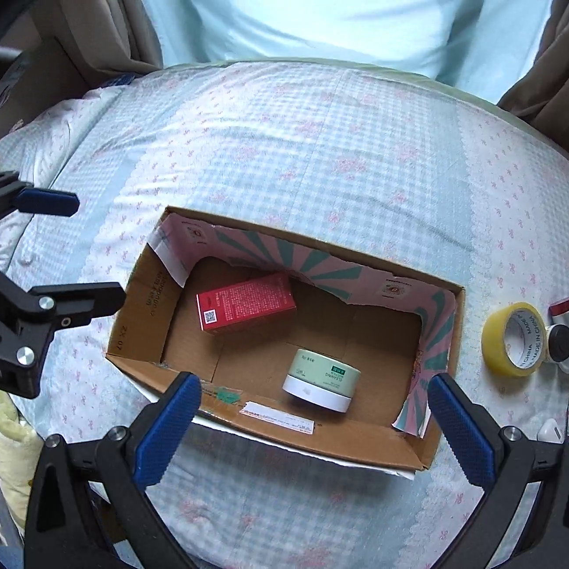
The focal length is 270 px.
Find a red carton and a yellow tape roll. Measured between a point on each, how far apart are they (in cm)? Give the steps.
Red carton: pixel (247, 308), depth ≈ 27.3 cm
Yellow tape roll: pixel (515, 344), depth ≈ 29.4 cm
Gap in the image plane ≈ 35.8 cm
Depth gap = 29.4 - 27.3 = 2.1 cm
Total distance = √(gap in the image plane² + depth gap²) = √(35.8² + 2.1²) = 35.9 cm
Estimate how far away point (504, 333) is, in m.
0.26
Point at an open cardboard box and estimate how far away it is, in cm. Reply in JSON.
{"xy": [377, 443], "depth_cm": 21.4}
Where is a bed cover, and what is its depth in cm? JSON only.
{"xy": [312, 153], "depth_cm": 37.5}
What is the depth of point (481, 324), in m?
0.30
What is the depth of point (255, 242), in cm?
25.9
